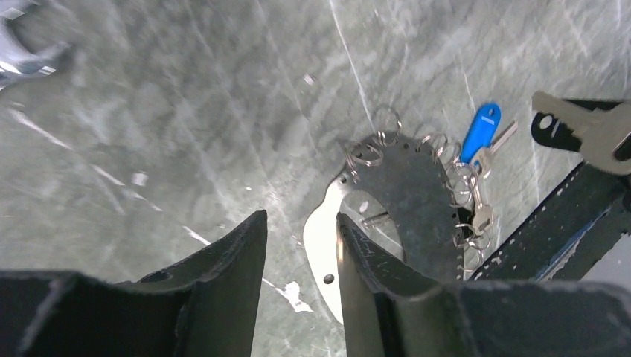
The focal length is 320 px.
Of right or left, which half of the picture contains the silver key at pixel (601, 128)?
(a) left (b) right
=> (b)
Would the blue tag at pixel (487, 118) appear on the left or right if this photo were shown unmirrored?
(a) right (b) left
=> (a)
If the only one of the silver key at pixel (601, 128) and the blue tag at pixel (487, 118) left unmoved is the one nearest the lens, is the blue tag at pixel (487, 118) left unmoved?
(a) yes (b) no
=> (b)
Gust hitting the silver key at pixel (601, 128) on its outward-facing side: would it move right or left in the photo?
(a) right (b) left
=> (b)
